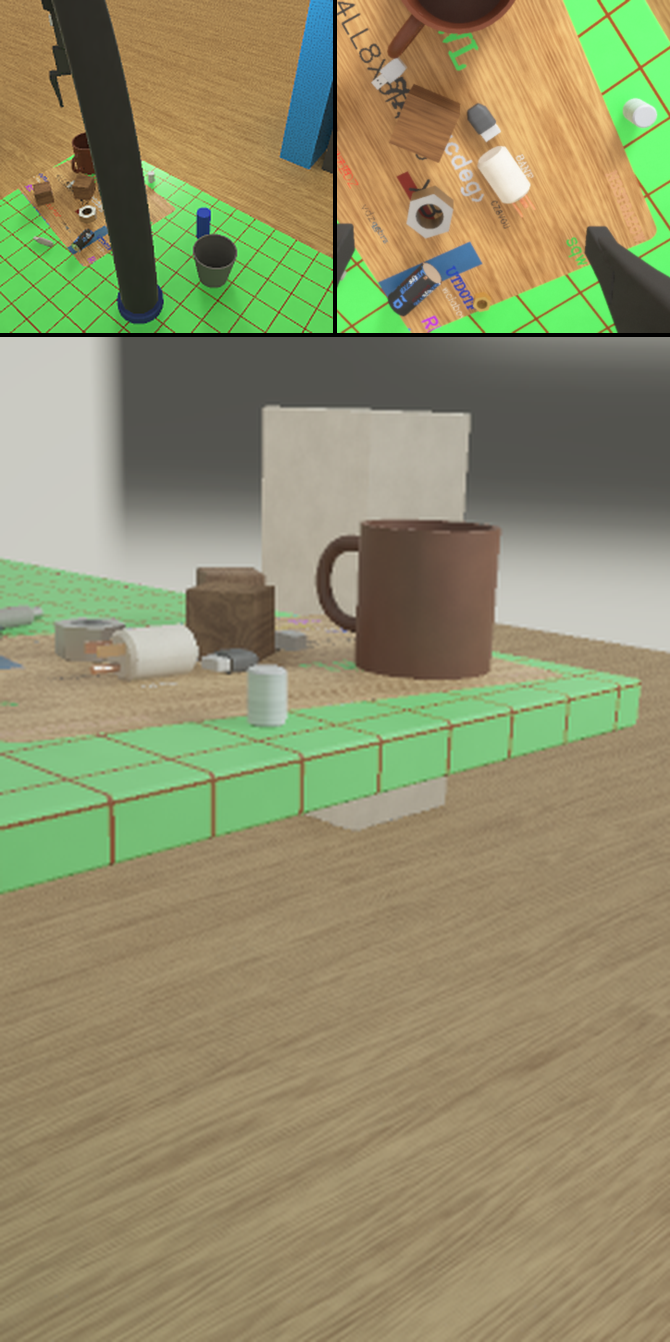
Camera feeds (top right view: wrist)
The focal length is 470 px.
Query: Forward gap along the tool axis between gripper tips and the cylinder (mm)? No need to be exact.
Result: About 229 mm along the axis.
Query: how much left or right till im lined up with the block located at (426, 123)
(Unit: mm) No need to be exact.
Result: Roughly 34 mm to the left for the block located at (426, 123).
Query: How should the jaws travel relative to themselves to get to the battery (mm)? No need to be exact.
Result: Roughly 50 mm to the left, 167 mm down and 235 mm forward.
